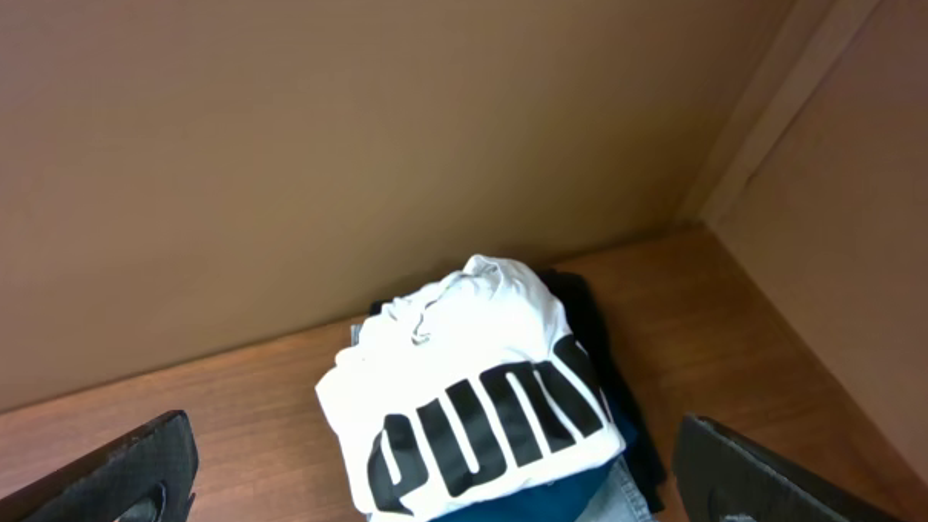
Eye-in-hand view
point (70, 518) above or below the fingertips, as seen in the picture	below
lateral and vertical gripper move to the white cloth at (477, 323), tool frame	28 mm to the right; 171 mm down
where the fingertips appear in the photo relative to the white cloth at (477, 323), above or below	below
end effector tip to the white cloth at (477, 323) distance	357 mm
